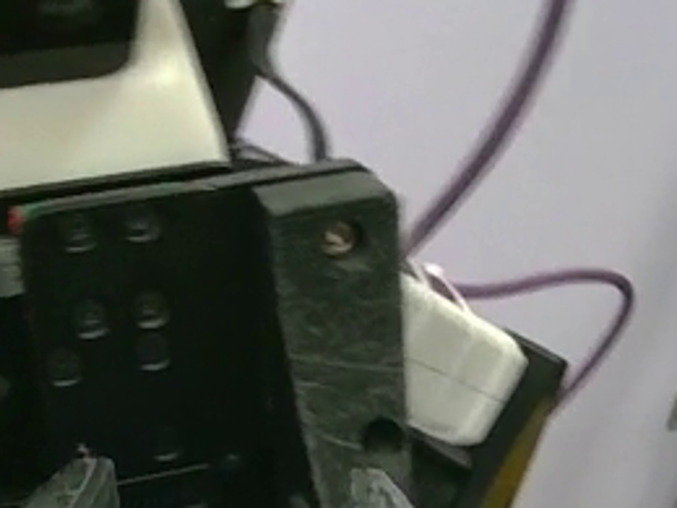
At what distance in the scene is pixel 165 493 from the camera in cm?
19.5

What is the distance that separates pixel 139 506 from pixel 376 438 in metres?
0.045

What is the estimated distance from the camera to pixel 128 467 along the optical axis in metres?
0.193

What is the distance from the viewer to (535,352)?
528 millimetres

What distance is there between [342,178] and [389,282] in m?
0.020

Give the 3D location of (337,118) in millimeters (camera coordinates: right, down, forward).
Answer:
(-2, -104, 898)

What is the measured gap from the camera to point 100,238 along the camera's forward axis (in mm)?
177

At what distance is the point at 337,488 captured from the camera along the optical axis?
0.181 m

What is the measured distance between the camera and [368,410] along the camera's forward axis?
0.184m

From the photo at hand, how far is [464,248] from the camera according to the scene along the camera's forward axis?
3.076 ft

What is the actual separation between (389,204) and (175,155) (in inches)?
1.44

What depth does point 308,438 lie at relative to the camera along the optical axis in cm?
18.1

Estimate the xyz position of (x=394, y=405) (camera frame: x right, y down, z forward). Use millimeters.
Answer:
(9, 25, 186)

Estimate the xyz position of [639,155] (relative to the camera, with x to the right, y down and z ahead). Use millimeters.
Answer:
(234, -75, 906)

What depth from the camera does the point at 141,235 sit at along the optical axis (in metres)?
0.179
